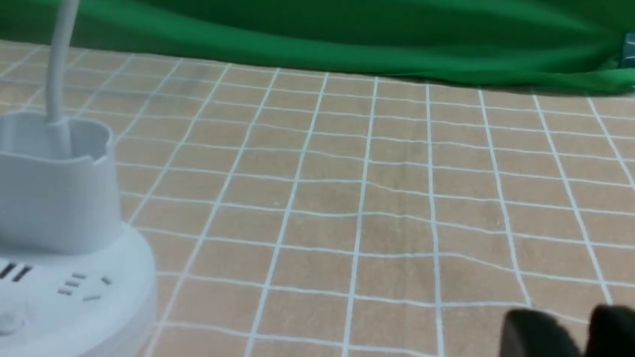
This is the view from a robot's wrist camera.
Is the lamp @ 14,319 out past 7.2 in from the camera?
Yes

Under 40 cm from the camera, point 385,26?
No

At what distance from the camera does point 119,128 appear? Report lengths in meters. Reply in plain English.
In this image, the depth of point 119,128 is roughly 0.55 m.

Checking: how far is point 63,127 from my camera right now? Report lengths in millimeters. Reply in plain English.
Point 63,127 is at a depth of 356 mm.

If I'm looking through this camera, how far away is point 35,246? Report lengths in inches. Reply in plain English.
From the viewpoint of this photo, point 35,246 is 14 in away.

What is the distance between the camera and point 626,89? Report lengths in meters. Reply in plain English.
In camera coordinates, point 626,89 has a depth of 0.65 m.

